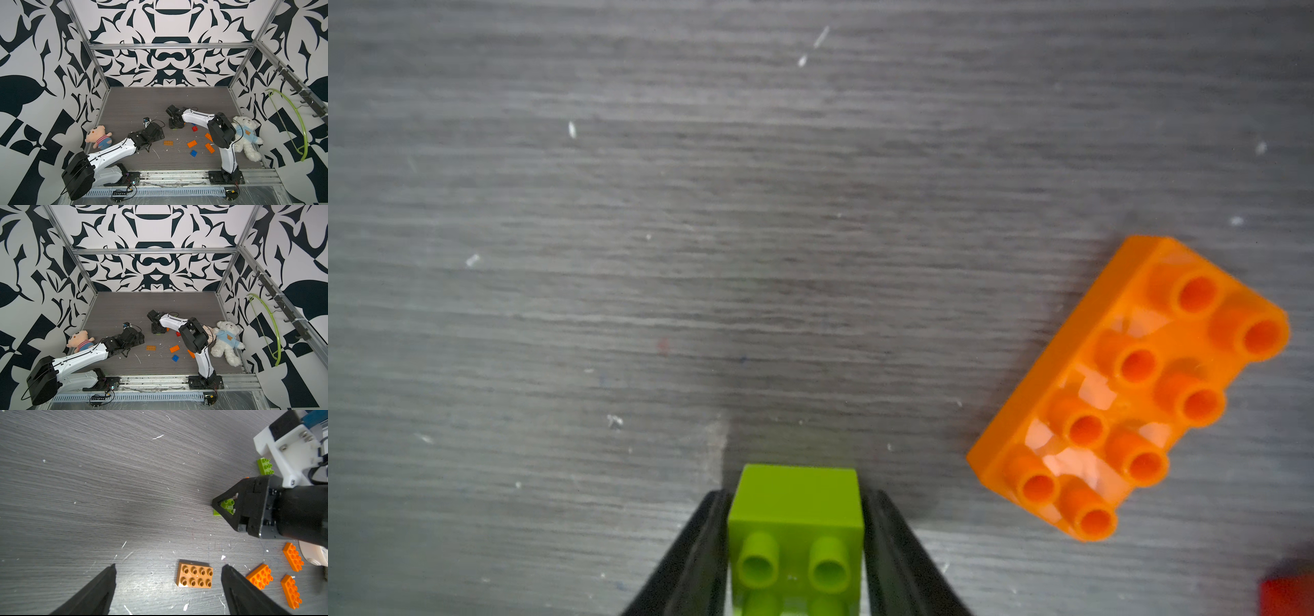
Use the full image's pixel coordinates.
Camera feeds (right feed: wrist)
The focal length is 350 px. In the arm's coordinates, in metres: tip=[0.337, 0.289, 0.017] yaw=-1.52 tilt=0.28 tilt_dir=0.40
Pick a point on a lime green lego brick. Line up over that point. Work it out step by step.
Lime green lego brick: at (796, 512)
Where the gripper would land: (811, 506)
Gap right in the image ≈ -0.002 m
Gap up in the image ≈ 0.008 m
Image right, in the arm's axes = (cos(yaw), sin(yaw)) = (cos(-1.52), sin(-1.52)) = (0.051, -0.999)
Image up, in the arm's axes = (-sin(yaw), cos(yaw)) = (0.999, 0.051)
Move = gap right × image right + gap up × image up = -0.002 × (0.051, -0.999) + 0.008 × (0.999, 0.051) = (0.008, 0.002) m
New position = tip + move = (0.337, 0.289) + (0.008, 0.002) = (0.345, 0.291) m
Length of the move = √(0.008² + 0.002²) = 0.008 m
Already lined up (within 0.02 m)? 0.008 < 0.02, so yes
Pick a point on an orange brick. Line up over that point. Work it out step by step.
Orange brick: at (1129, 390)
Where the gripper would land: (811, 506)
Gap right in the image ≈ 0.072 m
Gap up in the image ≈ 0.037 m
Image right, in the arm's axes = (cos(yaw), sin(yaw)) = (cos(-1.52), sin(-1.52)) = (0.051, -0.999)
Image up, in the arm's axes = (-sin(yaw), cos(yaw)) = (0.999, 0.051)
Move = gap right × image right + gap up × image up = 0.072 × (0.051, -0.999) + 0.037 × (0.999, 0.051) = (0.041, -0.070) m
New position = tip + move = (0.337, 0.289) + (0.041, -0.070) = (0.378, 0.219) m
Length of the move = √(0.041² + (-0.070)²) = 0.081 m
Already lined up (within 0.02 m)? 0.081 ≥ 0.02, so no
